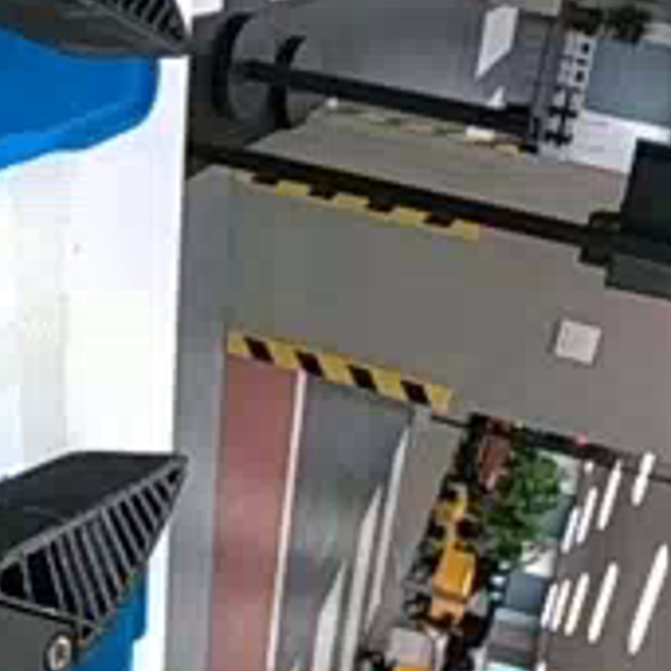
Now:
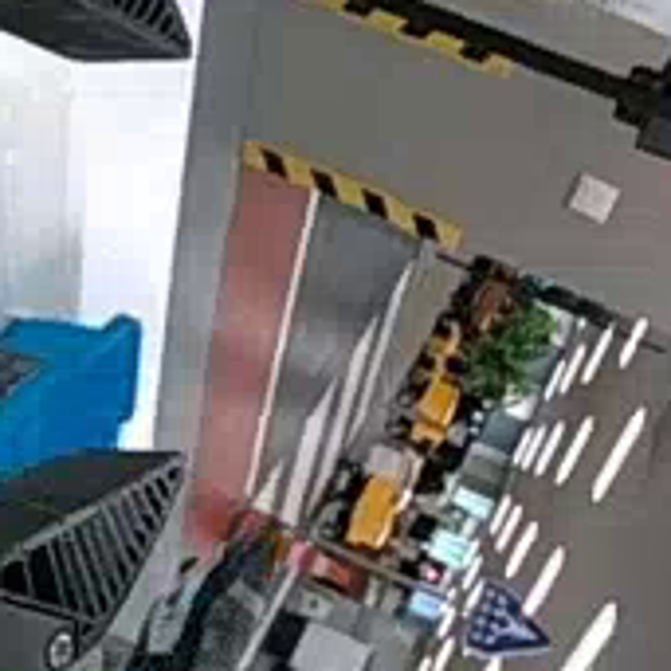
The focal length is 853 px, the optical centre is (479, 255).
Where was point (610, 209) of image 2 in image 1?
[594, 350]
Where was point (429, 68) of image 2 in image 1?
[399, 241]
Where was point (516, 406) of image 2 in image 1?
[534, 563]
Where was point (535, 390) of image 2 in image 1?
[552, 543]
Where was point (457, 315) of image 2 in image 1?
[461, 477]
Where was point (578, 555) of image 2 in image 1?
out of view
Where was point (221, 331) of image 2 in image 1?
[223, 531]
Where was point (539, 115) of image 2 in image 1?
[510, 268]
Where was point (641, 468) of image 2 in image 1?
out of view
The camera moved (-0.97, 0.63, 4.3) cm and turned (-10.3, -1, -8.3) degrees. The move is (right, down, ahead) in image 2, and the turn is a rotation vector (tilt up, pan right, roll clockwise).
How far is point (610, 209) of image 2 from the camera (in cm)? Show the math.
In image 1: (594, 350)
Lens distortion: small
With the camera's turn undone = (594, 350) rotated by (10.3, 1, 8.3) degrees = (605, 213)
Parallax in x = 605 - 610 = -5 px, too small to triangulate
Depth by eye ~ 265.7 cm
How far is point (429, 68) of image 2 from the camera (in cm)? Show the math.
In image 1: (399, 241)
Lens distortion: small
With the camera's turn undone = (399, 241) rotated by (10.3, 1, 8.3) degrees = (427, 75)
Parallax in y = 75 - 68 = 7 px, too small to triangulate
Depth by eye ~ 258.3 cm
